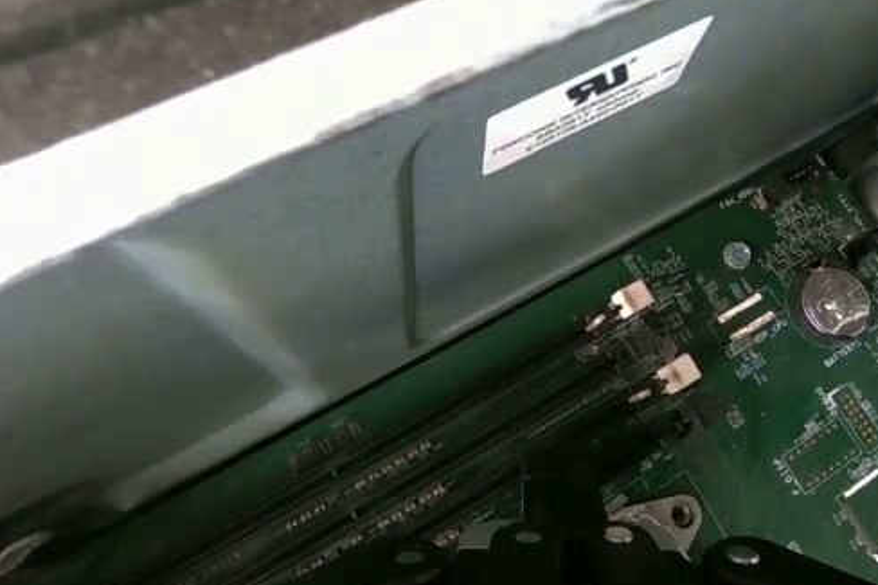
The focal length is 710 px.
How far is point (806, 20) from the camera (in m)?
0.10
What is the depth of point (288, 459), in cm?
16.4
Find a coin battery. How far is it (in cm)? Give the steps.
Pixel: (826, 299)
Endpoints: (799, 296), (872, 308)
Span in pixels = √((872 - 799)² + (308 - 296)²) = 74 px
True span ≈ 2.1 cm
Depth = focal length × true span / span in pixels = 710 × 2.1 / 74 = 20.1 cm
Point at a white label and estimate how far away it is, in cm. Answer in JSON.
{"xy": [598, 94], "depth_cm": 8.5}
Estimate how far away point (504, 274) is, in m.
0.15
